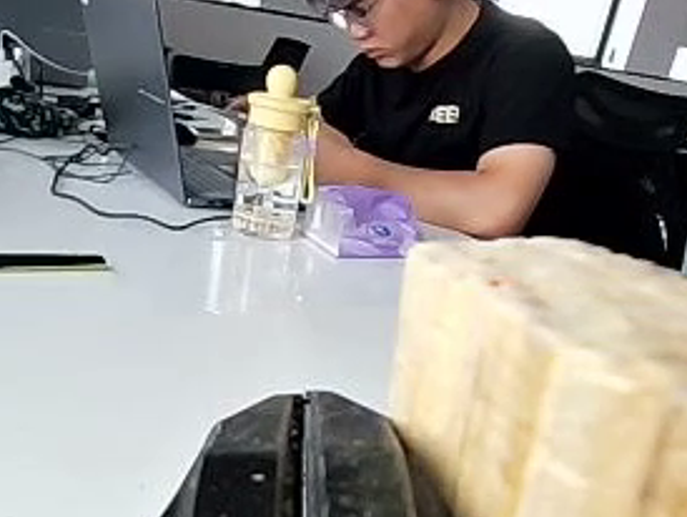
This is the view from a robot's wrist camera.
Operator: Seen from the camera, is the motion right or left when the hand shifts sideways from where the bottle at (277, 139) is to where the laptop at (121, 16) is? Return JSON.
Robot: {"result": "left"}
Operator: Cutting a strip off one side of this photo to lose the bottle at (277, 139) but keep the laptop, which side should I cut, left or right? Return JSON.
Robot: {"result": "right"}
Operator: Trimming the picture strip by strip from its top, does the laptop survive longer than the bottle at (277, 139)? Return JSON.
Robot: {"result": "no"}
